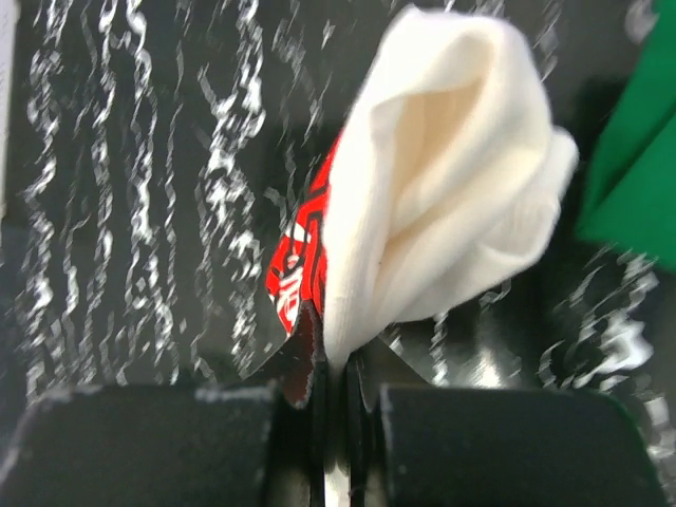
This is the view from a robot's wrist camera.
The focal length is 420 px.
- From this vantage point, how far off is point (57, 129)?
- 47.4 cm
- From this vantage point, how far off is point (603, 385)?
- 29.0 cm
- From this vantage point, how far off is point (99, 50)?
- 44.2 cm
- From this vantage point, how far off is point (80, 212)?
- 46.9 cm
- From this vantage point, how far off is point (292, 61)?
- 36.0 cm
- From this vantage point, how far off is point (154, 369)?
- 44.4 cm
